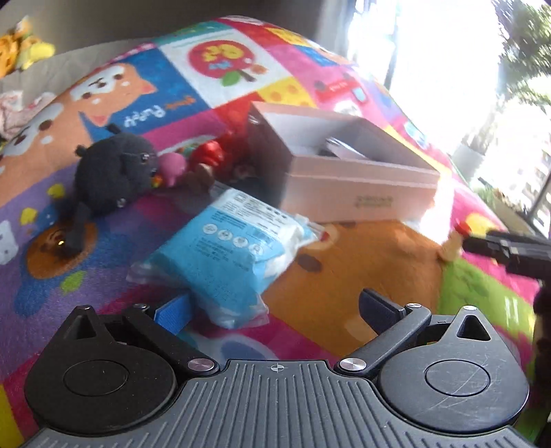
Operator: Which is nearer in depth, pixel (474, 205) or the box at pixel (344, 179)?
Robot: the box at pixel (344, 179)
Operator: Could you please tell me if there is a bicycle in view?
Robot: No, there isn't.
Operator: What's the range from the camera to the blue tissue pack at pixel (227, 241), in cm? A rough figure will do. Write numbers in words.
Robot: fifteen centimetres
Operator: Estimate how far from the lens pixel (417, 214) is. Report lengths in cm. A rough figure will do. Write numbers in words.
Robot: twenty-eight centimetres
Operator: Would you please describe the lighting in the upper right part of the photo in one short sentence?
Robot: The upper right is very bright and looks washed out.
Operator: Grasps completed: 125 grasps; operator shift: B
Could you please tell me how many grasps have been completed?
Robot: 125 grasps
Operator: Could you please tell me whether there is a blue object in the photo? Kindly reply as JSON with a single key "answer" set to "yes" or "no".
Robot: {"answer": "yes"}
Operator: Less than 8 centimetres between the lens and the black plush toy at pixel (114, 172)?
Robot: no
